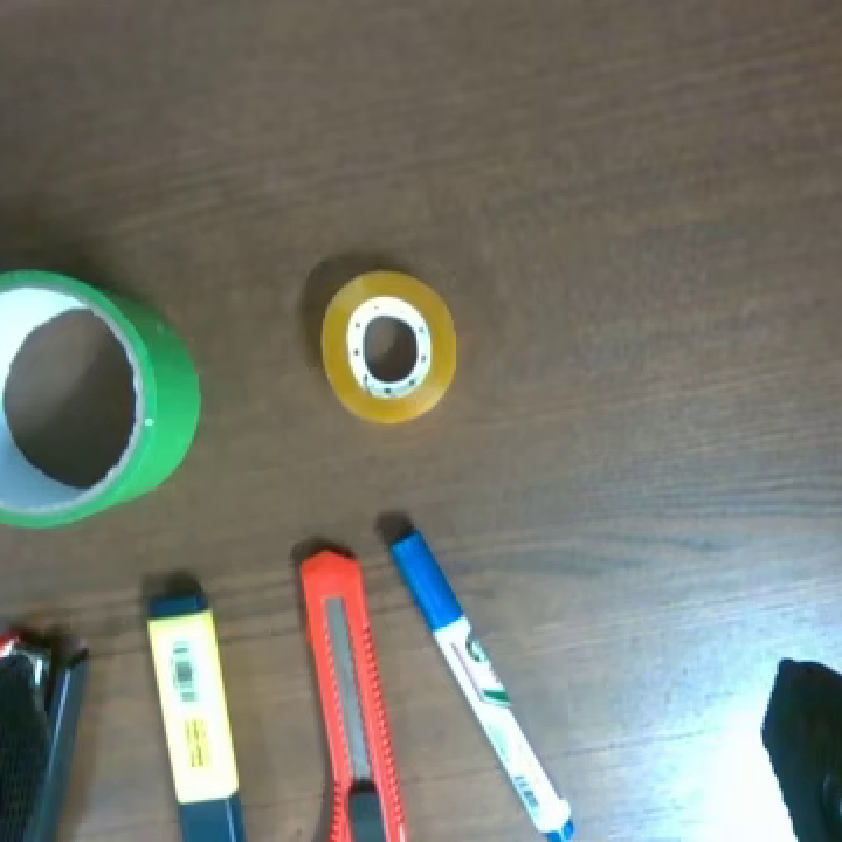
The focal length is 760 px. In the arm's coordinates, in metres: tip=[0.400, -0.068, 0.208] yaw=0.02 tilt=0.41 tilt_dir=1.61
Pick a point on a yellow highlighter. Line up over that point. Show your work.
Yellow highlighter: pixel (181, 630)
Spot straight below the gripper: (420, 496)
Offset right in the picture ≈ -0.095 m
Offset up in the picture ≈ -0.052 m
Picture right, in the arm's axes = (cos(yaw), sin(yaw)) = (cos(0.02), sin(0.02)) = (1.000, 0.020)
Picture up, in the arm's axes = (-sin(yaw), cos(yaw)) = (-0.020, 1.000)
Move = offset right × picture right + offset up × picture up = -0.095 × (1.000, 0.020) + (-0.052) × (-0.020, 1.000) = (-0.094, -0.054) m
Target = tip + move = (0.400, -0.068) + (-0.094, -0.054) = (0.306, -0.122) m
Distance to move = √((-0.094)² + (-0.054)²) = 0.108 m
Already lined up (within 0.02 m)? 0.108 ≥ 0.02, so no
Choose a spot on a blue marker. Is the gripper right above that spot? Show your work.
Blue marker: pixel (422, 571)
Spot straight below the gripper: (420, 496)
Offset right in the picture ≈ 0.000 m
Offset up in the picture ≈ -0.028 m
Picture right, in the arm's axes = (cos(yaw), sin(yaw)) = (cos(0.02), sin(0.02)) = (1.000, 0.020)
Picture up, in the arm's axes = (-sin(yaw), cos(yaw)) = (-0.020, 1.000)
Move = offset right × picture right + offset up × picture up = 0.000 × (1.000, 0.020) + (-0.028) × (-0.020, 1.000) = (0.001, -0.028) m
Target = tip + move = (0.400, -0.068) + (0.001, -0.028) = (0.401, -0.096) m
Distance to move = √(0.001² + (-0.028)²) = 0.028 m
Lined up (within 0.02 m)? 0.028 ≥ 0.02, so no
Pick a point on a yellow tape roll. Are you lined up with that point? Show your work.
Yellow tape roll: pixel (384, 293)
Spot straight below the gripper: (420, 496)
Offset right in the picture ≈ -0.014 m
Offset up in the picture ≈ 0.079 m
Picture right, in the arm's axes = (cos(yaw), sin(yaw)) = (cos(0.02), sin(0.02)) = (1.000, 0.020)
Picture up, in the arm's axes = (-sin(yaw), cos(yaw)) = (-0.020, 1.000)
Move = offset right × picture right + offset up × picture up = -0.014 × (1.000, 0.020) + 0.079 × (-0.020, 1.000) = (-0.016, 0.079) m
Target = tip + move = (0.400, -0.068) + (-0.016, 0.079) = (0.384, 0.011) m
Distance to move = √((-0.016)² + 0.079²) = 0.081 m
Lined up (within 0.02 m)? 0.081 ≥ 0.02, so no
